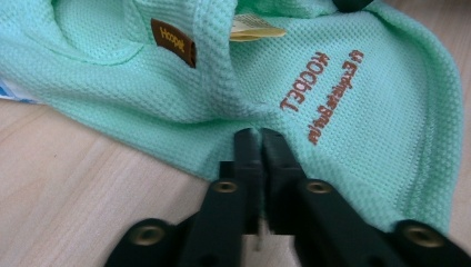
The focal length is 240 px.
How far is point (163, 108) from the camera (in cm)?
9.4
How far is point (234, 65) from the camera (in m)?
0.12
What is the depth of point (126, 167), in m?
0.11
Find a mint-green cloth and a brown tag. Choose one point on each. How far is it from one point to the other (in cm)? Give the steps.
Mint-green cloth: pixel (82, 56), depth ~ 10.5 cm
Brown tag: pixel (172, 39), depth ~ 9.5 cm
Difference across the image ~ 4.2 cm
Depth difference = 10.5 - 9.5 = 1.0 cm
Straight-line distance = sqrt(difference across the image**2 + depth difference**2) = sqrt(4.2**2 + 1.0**2) = 4.3 cm
